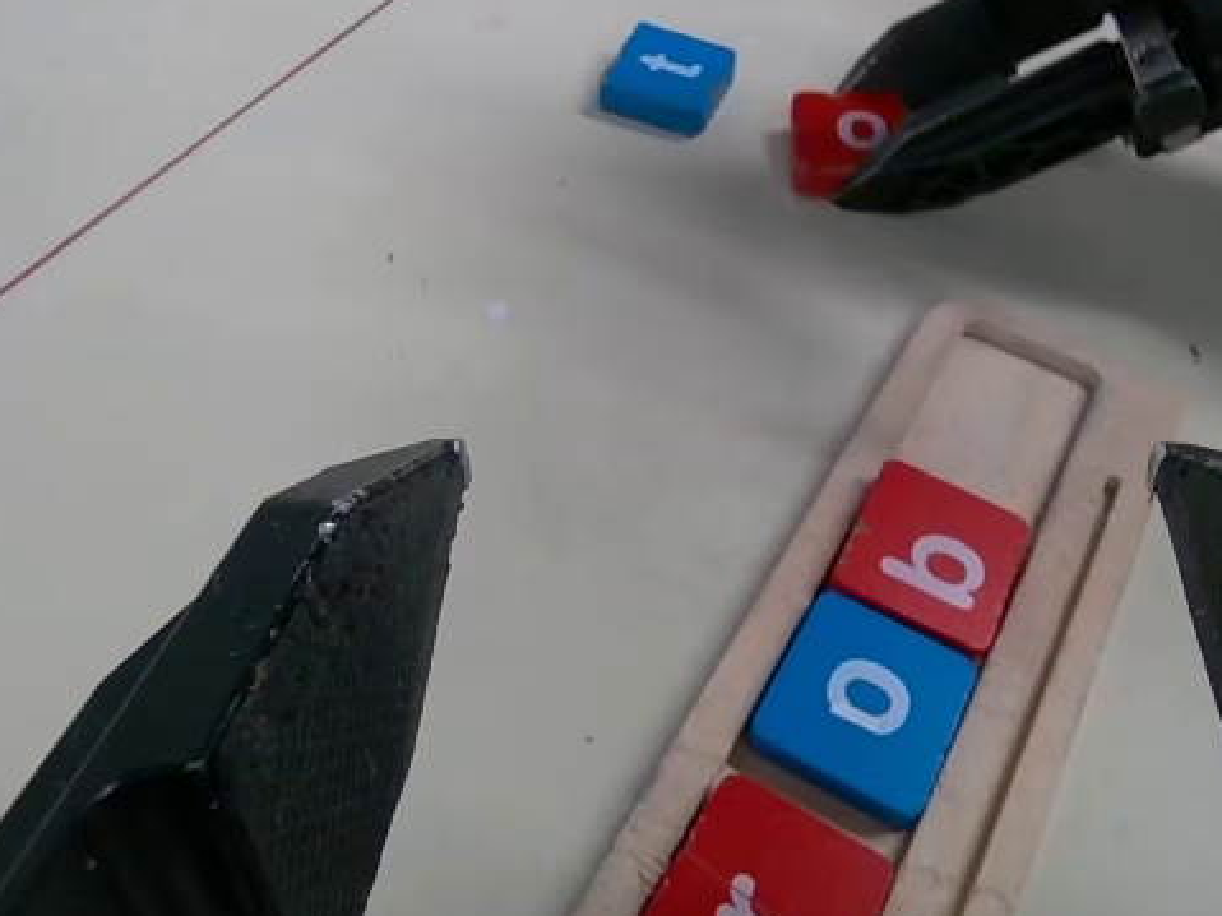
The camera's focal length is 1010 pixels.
open gripper how much for the blue block at 863,705 (meters)?
0.031

Checking: how far is the blue block at 863,705 from my camera right now (meters)?
0.170

